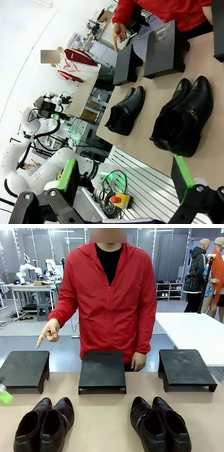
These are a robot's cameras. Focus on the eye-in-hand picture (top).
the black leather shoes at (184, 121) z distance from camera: 0.43 m
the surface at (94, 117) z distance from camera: 4.07 m
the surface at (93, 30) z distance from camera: 4.22 m
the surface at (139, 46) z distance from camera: 3.54 m
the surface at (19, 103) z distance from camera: 4.17 m
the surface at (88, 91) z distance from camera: 2.10 m
